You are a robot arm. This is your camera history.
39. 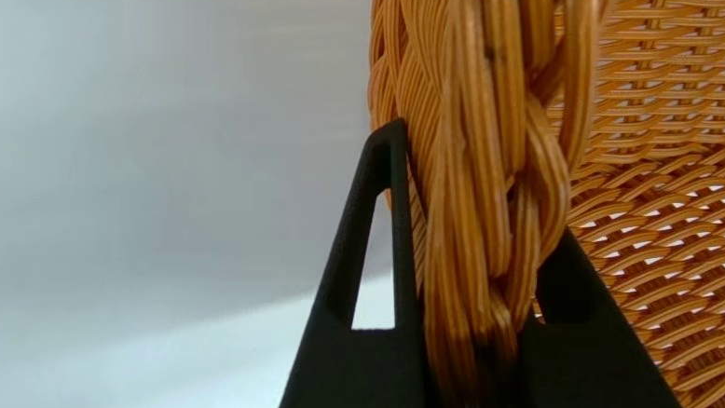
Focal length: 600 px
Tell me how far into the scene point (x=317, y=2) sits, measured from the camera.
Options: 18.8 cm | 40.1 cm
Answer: 18.8 cm
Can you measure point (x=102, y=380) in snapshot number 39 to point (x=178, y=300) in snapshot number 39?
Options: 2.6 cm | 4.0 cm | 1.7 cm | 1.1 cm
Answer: 4.0 cm
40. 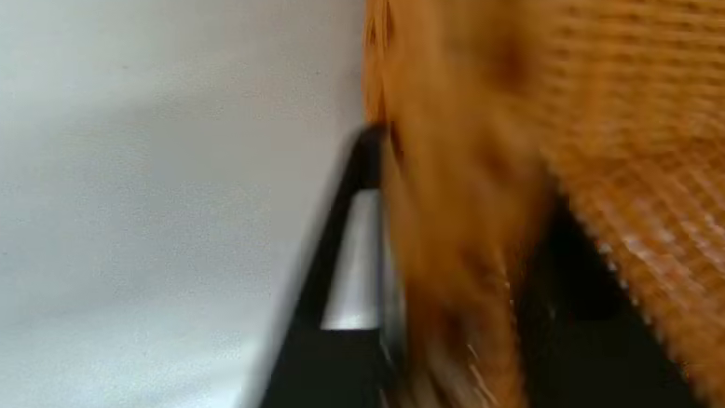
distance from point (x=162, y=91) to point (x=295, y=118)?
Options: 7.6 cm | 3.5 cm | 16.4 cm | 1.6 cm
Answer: 3.5 cm
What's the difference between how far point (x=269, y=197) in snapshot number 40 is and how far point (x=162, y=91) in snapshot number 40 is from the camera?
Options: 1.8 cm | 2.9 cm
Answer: 2.9 cm
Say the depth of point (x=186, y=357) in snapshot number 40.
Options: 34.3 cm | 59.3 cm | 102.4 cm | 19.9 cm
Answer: 19.9 cm
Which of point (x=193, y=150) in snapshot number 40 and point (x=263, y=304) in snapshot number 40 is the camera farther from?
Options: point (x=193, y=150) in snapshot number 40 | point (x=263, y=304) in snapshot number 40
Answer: point (x=263, y=304) in snapshot number 40
